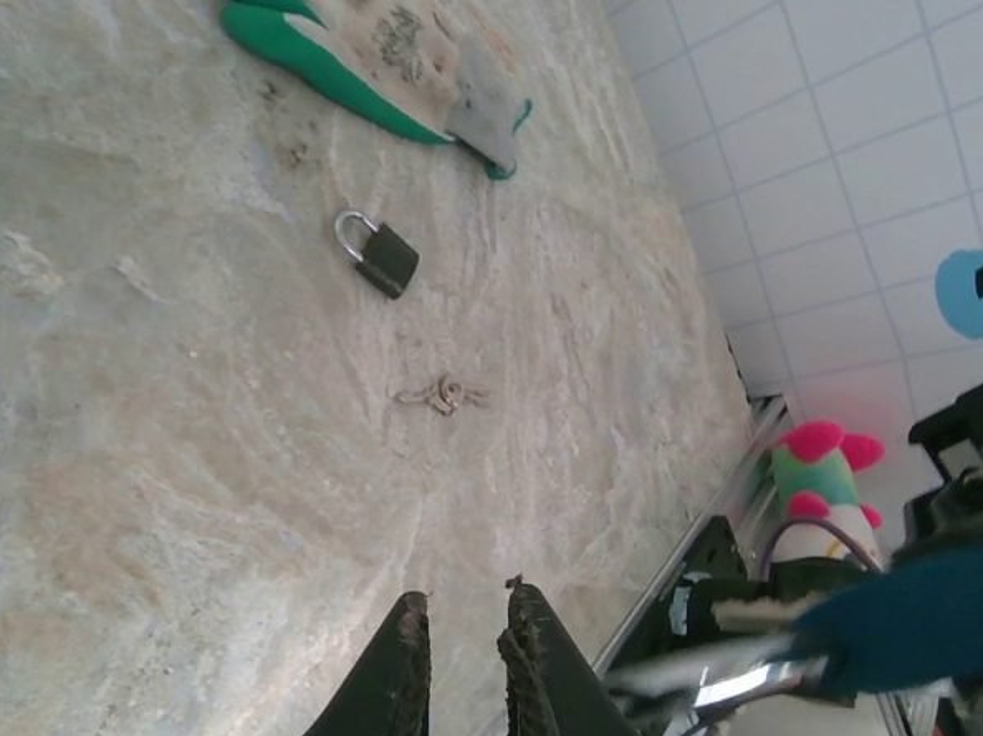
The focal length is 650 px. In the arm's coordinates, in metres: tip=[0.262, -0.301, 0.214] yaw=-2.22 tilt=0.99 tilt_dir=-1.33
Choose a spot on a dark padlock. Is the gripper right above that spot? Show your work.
Dark padlock: at (376, 255)
Where the gripper would land: (89, 580)
Gap right in the image ≈ 0.116 m
Gap up in the image ≈ 0.162 m
Image right, in the arm's axes = (cos(yaw), sin(yaw)) = (cos(-2.22), sin(-2.22)) = (-0.605, -0.797)
Image up, in the arm's axes = (-sin(yaw), cos(yaw)) = (0.797, -0.605)
Move = gap right × image right + gap up × image up = 0.116 × (-0.605, -0.797) + 0.162 × (0.797, -0.605) = (0.059, -0.190) m
Goal = tip + move = (0.262, -0.301) + (0.059, -0.190) = (0.321, -0.491) m
Length of the move = √(0.059² + (-0.190)²) = 0.199 m
Lined up (within 0.02 m)? 0.199 ≥ 0.02, so no
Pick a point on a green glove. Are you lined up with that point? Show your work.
Green glove: at (348, 57)
Where the gripper would land: (89, 580)
Gap right in the image ≈ 0.088 m
Gap up in the image ≈ 0.264 m
Image right, in the arm's axes = (cos(yaw), sin(yaw)) = (cos(-2.22), sin(-2.22)) = (-0.605, -0.797)
Image up, in the arm's axes = (-sin(yaw), cos(yaw)) = (0.797, -0.605)
Move = gap right × image right + gap up × image up = 0.088 × (-0.605, -0.797) + 0.264 × (0.797, -0.605) = (0.157, -0.230) m
Goal = tip + move = (0.262, -0.301) + (0.157, -0.230) = (0.419, -0.531) m
Length of the move = √(0.157² + (-0.230)²) = 0.278 m
Lined up (within 0.02 m)? 0.278 ≥ 0.02, so no
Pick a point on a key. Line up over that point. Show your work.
Key: at (442, 396)
Where the gripper would land: (89, 580)
Gap right in the image ≈ 0.171 m
Gap up in the image ≈ 0.096 m
Image right, in the arm's axes = (cos(yaw), sin(yaw)) = (cos(-2.22), sin(-2.22)) = (-0.605, -0.797)
Image up, in the arm's axes = (-sin(yaw), cos(yaw)) = (0.797, -0.605)
Move = gap right × image right + gap up × image up = 0.171 × (-0.605, -0.797) + 0.096 × (0.797, -0.605) = (-0.027, -0.194) m
Goal = tip + move = (0.262, -0.301) + (-0.027, -0.194) = (0.235, -0.495) m
Length of the move = √((-0.027)² + (-0.194)²) = 0.196 m
Lined up already (within 0.02 m)? 0.196 ≥ 0.02, so no
